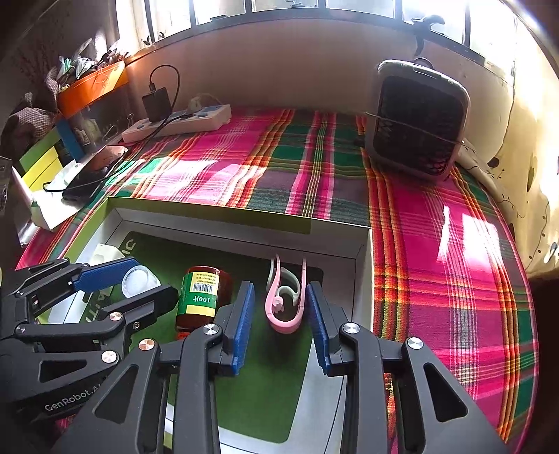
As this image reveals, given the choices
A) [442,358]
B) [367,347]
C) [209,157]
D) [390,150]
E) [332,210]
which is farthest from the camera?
[209,157]

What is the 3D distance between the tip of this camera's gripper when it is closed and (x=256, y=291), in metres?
0.019

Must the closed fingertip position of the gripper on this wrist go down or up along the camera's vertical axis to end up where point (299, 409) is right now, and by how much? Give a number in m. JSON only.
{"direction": "down", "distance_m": 0.061}

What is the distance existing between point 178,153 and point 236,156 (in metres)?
0.100

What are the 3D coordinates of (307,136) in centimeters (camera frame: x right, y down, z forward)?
(4.3, -14.3, 28.8)

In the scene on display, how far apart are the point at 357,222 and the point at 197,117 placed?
318 millimetres

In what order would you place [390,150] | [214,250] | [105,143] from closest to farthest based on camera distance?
[214,250] < [390,150] < [105,143]

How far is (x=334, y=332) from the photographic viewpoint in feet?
0.244

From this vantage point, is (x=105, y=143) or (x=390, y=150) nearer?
(x=390, y=150)

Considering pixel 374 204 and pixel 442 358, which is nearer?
pixel 442 358

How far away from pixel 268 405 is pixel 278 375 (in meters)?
0.020

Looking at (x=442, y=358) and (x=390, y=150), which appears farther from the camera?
(x=390, y=150)

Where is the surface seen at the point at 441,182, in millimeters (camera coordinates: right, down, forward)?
(212, -67, 215)

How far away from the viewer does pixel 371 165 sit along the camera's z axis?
0.235m

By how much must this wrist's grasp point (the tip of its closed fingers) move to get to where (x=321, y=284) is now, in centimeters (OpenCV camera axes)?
(2.8, -0.3, 1.0)

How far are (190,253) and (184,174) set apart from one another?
126 millimetres

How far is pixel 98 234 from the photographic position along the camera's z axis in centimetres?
16.2

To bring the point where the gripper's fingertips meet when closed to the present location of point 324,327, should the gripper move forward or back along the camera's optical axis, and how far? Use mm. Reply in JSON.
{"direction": "back", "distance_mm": 50}

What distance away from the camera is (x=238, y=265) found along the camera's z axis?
15.2 cm

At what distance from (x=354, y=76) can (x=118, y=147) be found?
0.466 m

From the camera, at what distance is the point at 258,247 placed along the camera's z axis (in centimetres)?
15.6

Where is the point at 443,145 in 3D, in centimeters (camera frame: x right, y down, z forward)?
(17.8, -9.6, 16.6)

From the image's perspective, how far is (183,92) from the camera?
0.397 meters

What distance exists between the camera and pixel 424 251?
0.501 ft

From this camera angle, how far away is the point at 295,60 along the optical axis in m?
0.303

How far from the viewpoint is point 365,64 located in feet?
0.882

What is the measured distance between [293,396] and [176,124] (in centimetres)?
41.7
